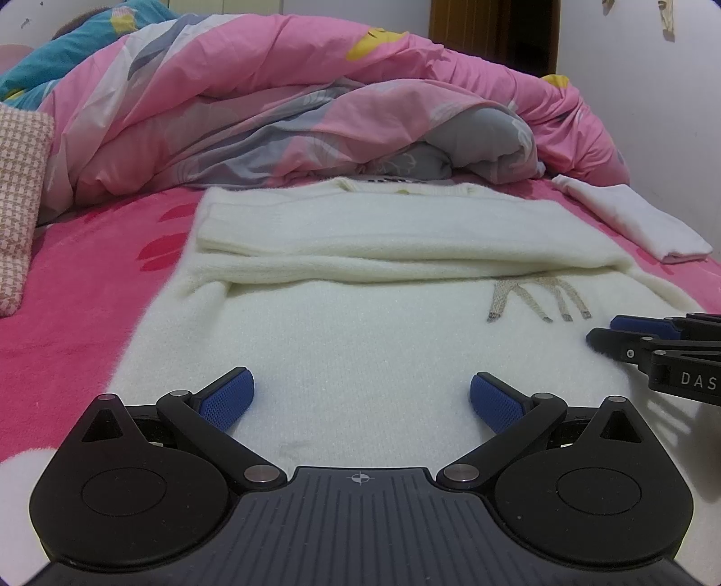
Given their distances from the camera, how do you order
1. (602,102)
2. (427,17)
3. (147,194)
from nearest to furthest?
(147,194) → (602,102) → (427,17)

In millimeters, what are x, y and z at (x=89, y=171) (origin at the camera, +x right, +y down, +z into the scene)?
(-352, -163, 309)

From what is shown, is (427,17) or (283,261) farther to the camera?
(427,17)

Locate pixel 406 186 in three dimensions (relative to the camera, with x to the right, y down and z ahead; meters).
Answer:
(0.057, -0.140, 0.407)

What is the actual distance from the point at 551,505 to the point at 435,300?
0.534ft

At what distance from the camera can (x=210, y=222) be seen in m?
0.23

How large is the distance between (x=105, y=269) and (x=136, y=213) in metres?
0.14

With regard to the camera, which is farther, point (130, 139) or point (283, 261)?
point (130, 139)

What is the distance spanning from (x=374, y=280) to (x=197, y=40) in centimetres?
39.8

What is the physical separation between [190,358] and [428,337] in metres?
0.12

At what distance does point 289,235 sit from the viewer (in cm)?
23.3

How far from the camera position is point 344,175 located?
473 millimetres

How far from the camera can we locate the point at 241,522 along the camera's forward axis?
0.05 metres

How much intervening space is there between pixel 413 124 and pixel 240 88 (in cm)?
25.1

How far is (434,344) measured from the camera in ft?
0.56

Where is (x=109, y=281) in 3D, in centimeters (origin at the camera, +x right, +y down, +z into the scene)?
(-20.3, -1.3, 21.6)

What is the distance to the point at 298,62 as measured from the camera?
0.39 meters

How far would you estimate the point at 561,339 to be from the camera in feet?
0.58

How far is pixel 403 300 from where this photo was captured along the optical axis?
203 millimetres

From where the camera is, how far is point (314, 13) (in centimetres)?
176.8

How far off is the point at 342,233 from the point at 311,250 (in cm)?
2.8

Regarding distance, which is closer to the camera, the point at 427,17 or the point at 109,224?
the point at 109,224

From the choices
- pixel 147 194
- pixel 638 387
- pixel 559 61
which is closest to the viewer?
pixel 638 387
